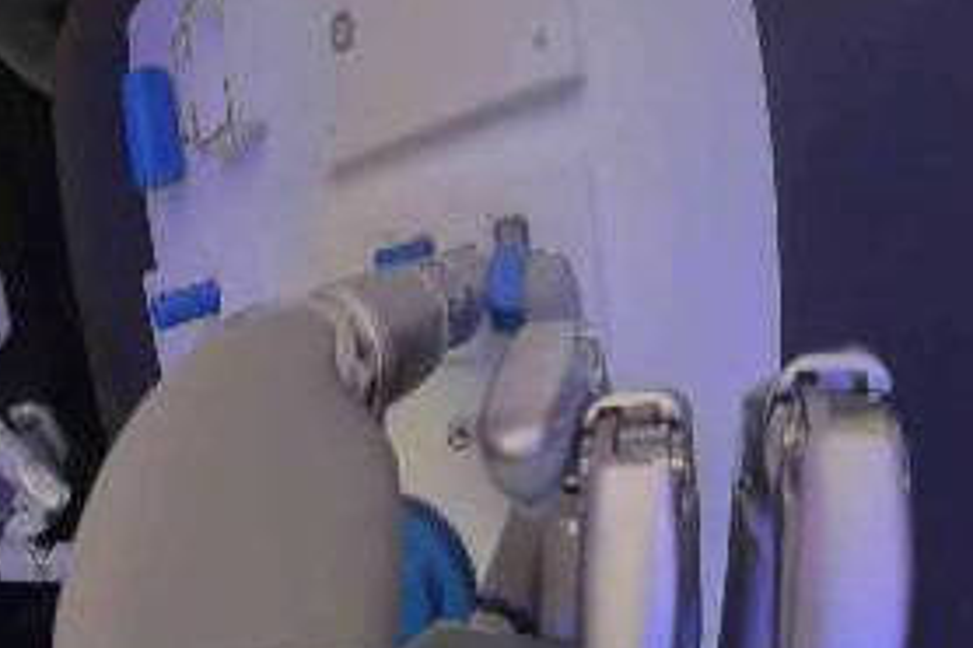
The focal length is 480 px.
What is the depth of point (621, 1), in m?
0.116
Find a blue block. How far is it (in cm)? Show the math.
Location: (148, 92)
Opposite edges: (144, 66), (160, 185)
Apparent span = sqrt((160 - 144)**2 + (185 - 66)**2) = 120 px
True span ~ 6.1 cm
Distance from the camera = focal length * true span / apparent span = 480 * 6.1 / 120 = 24.4 cm
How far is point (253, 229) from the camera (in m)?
0.215
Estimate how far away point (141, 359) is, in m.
0.331
